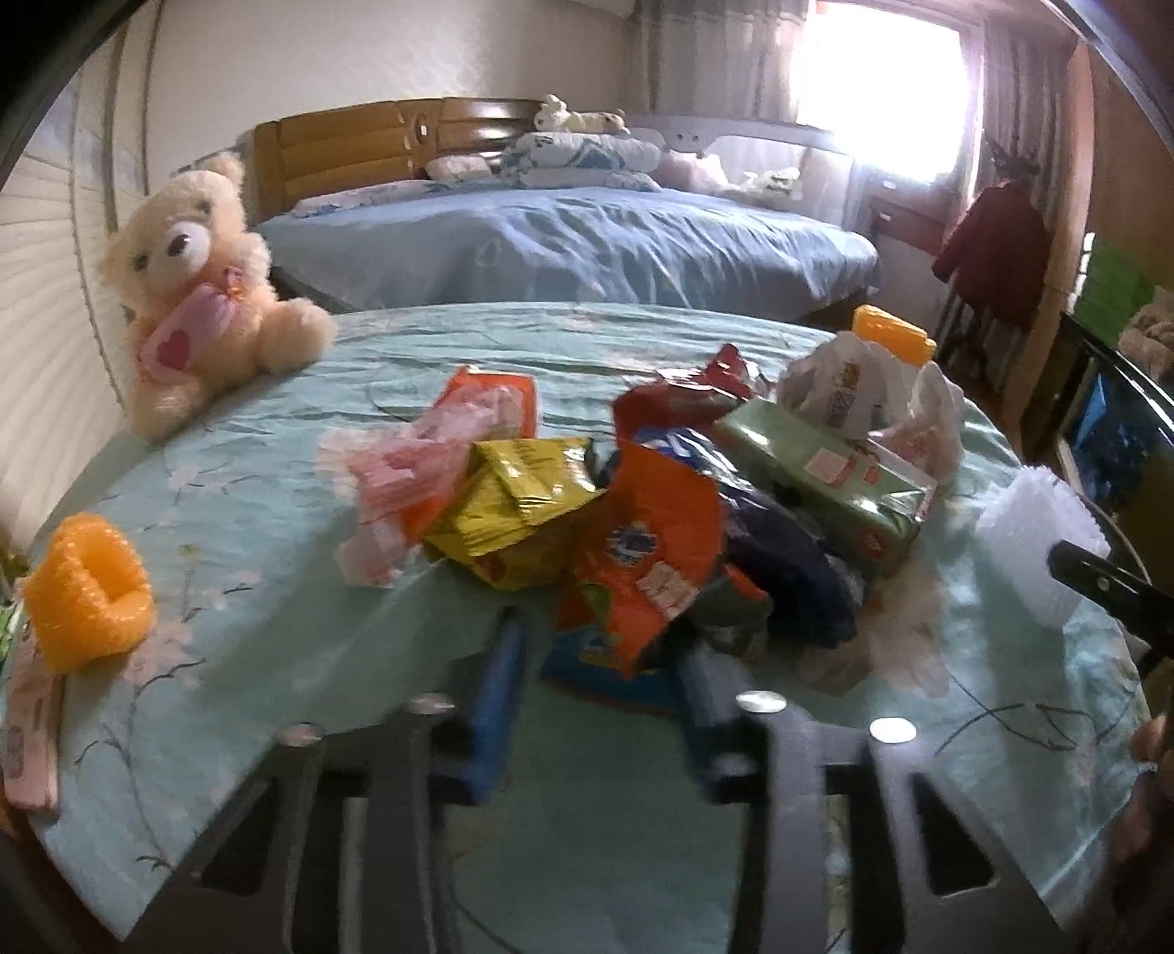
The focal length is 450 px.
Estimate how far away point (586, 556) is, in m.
0.131
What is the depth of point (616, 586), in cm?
11.8
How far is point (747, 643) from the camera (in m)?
0.125
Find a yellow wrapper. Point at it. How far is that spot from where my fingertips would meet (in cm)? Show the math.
Where the fingertips would meet: pixel (593, 621), depth ≈ 13.1 cm
Yellow wrapper: pixel (511, 525), depth ≈ 12.0 cm
Forward = object depth - fingertip depth = 12.0 - 13.1 = -1.1 cm
Right of the fingertips ≈ -2.2 cm
Down from the fingertips ≈ -2.9 cm
Total distance = √(forward² + right² + down²) = √((-1.1)² + (-2.2)² + (-2.9)²) = 3.8 cm
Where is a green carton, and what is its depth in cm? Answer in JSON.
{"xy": [870, 508], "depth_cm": 13.7}
